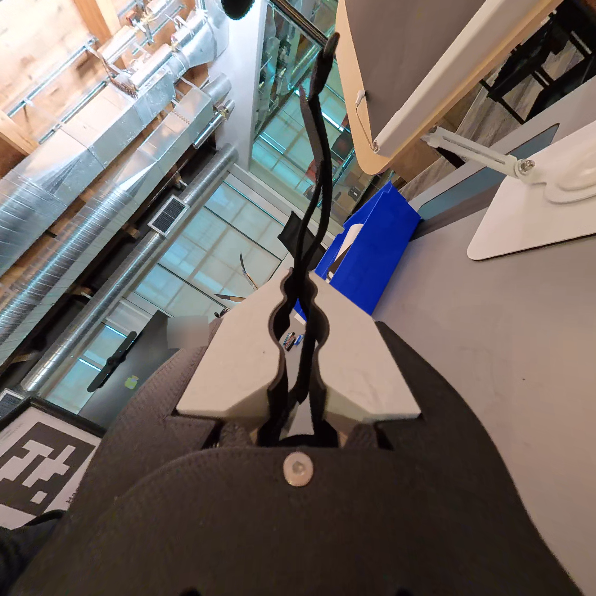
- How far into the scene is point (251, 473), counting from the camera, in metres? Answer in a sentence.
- The range from the camera to point (251, 473) is 0.049 m.
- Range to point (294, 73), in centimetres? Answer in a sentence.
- In this image, the depth of point (294, 73) is roughly 492.0 cm.
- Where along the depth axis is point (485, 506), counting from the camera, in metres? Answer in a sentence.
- The estimated depth of point (485, 506) from the camera is 0.048 m.
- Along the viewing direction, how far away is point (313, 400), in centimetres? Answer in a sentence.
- The z-distance from the camera to point (313, 400) is 7.8 cm.
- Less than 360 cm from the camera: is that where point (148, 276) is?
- No
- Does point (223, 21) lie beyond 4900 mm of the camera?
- No
